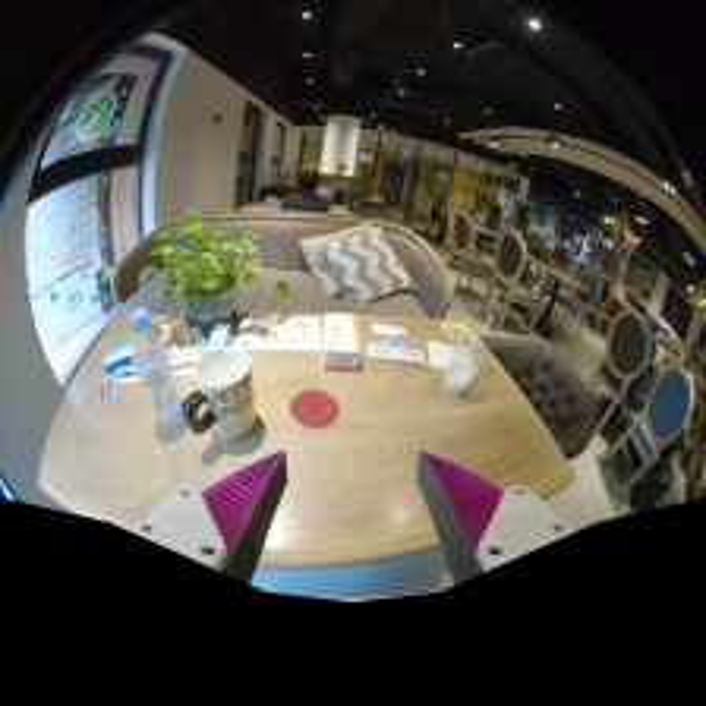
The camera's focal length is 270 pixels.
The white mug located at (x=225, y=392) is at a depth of 34 cm.
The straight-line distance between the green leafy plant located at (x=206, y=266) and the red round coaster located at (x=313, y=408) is 39 cm.
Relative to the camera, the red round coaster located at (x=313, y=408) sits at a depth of 49 cm.
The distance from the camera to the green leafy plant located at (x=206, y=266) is 52 cm.
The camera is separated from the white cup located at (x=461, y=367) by 55 cm.
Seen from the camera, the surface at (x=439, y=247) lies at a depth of 521 cm.
